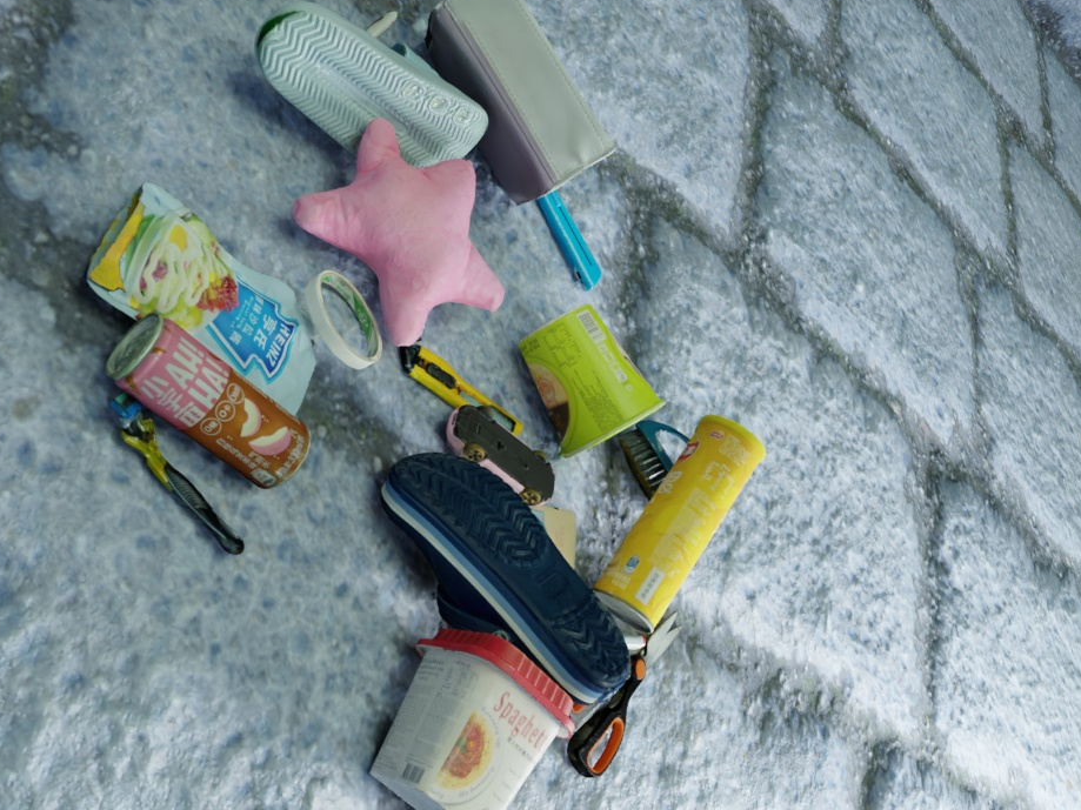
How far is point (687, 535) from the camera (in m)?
1.001
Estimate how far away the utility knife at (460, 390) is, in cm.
97.8
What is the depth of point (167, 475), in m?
0.746
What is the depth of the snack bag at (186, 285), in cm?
80.9
